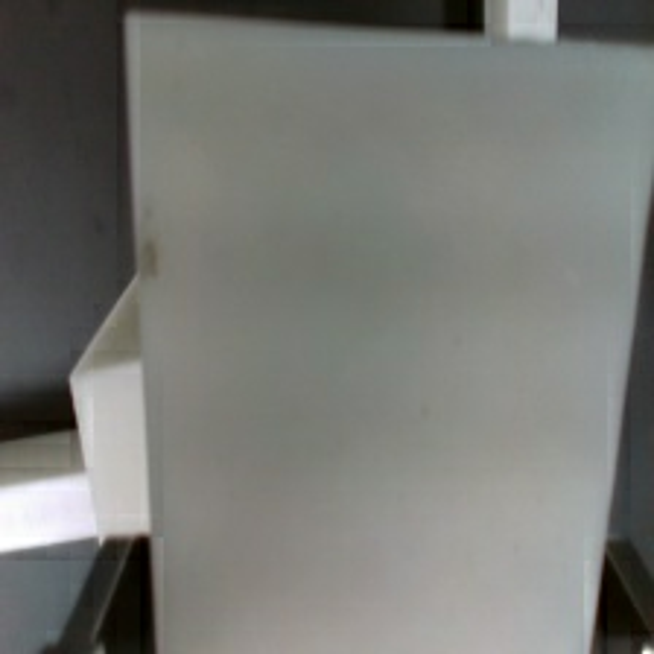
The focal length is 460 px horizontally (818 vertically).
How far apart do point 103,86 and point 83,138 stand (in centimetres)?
1.8

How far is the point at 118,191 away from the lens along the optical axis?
227mm

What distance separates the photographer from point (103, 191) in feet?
0.74

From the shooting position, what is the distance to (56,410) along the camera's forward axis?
0.25m

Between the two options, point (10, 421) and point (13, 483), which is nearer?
point (13, 483)

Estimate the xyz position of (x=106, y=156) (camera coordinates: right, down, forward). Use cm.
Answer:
(-10.9, -4.5, 22.4)

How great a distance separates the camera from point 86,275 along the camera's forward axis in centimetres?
23.4

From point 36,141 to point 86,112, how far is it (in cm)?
2.5

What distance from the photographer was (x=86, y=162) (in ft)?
0.73

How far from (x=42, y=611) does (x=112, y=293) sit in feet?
0.39

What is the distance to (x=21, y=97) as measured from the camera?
21.6 cm

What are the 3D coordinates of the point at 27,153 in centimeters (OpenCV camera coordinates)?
(-14.5, -4.5, 22.1)

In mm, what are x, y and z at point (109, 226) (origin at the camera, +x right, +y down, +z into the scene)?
(-111, -27, 230)

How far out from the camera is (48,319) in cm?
23.8

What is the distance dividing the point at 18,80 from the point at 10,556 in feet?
0.48

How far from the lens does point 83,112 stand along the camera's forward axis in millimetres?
220

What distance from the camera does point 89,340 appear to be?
24.0 cm

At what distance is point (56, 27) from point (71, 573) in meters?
0.17

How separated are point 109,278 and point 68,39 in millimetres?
65
